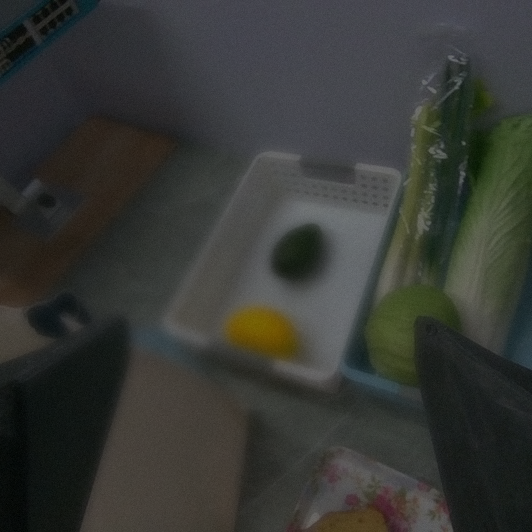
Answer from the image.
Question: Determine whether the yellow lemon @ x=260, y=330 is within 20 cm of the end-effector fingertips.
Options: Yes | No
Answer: No

